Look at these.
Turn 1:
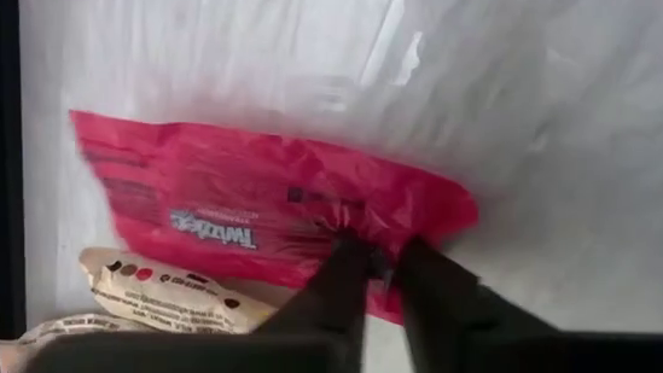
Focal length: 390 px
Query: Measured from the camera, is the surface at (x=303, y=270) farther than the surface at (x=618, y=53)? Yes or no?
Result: yes
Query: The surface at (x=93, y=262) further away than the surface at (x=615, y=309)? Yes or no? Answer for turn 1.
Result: yes
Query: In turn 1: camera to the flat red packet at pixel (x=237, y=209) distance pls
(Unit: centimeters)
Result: 9.5 cm
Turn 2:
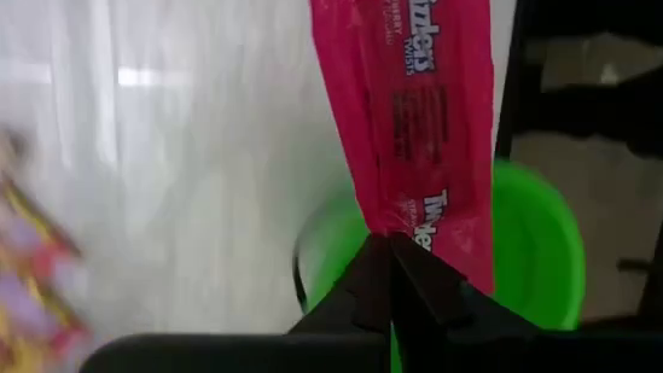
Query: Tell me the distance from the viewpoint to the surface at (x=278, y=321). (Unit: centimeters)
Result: 32.7 cm
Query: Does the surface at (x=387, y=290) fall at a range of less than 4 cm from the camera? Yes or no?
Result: no
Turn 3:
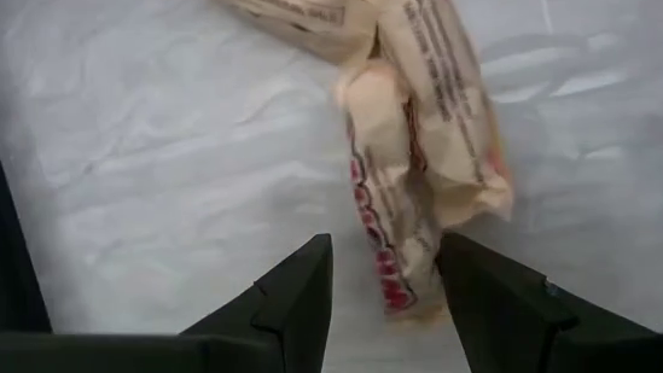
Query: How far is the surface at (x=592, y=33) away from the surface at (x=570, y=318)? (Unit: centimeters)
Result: 8.5 cm
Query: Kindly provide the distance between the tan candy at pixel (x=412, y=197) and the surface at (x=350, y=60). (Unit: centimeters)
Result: 4.3 cm
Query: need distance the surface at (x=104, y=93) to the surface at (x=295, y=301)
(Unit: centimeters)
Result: 11.3 cm
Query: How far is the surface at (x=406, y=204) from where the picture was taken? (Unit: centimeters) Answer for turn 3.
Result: 10.5 cm
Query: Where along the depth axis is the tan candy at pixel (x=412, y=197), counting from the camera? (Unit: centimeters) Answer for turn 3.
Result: 10.6 cm
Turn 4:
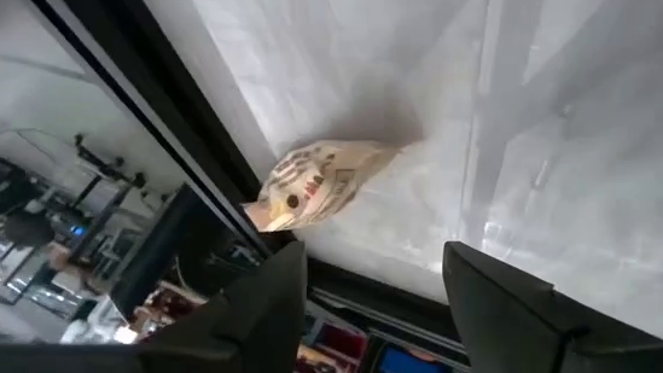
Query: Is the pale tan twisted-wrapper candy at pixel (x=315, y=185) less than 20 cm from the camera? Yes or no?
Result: yes
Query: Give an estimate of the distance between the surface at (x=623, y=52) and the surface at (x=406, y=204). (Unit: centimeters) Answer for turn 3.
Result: 7.4 cm
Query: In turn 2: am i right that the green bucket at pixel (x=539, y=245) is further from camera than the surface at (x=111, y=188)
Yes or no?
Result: no
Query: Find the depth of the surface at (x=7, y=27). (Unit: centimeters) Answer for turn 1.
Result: 9.8 cm
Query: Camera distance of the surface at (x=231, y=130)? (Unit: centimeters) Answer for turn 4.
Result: 14.7 cm
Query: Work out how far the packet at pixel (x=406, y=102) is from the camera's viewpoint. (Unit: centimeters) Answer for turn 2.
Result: 10.4 cm
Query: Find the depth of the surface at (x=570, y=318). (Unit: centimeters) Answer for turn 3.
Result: 5.9 cm
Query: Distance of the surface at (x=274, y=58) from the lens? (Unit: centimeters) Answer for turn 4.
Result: 10.3 cm
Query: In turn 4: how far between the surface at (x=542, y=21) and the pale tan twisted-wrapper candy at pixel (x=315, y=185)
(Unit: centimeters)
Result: 6.7 cm
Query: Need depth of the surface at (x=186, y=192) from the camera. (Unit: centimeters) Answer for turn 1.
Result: 9.6 cm
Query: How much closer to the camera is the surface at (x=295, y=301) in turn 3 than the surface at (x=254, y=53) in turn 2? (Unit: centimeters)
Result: 20.9 cm
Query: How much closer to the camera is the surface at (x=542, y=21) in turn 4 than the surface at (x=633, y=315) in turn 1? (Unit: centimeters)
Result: 2.0 cm
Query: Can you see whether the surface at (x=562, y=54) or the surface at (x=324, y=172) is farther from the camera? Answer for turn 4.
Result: the surface at (x=324, y=172)
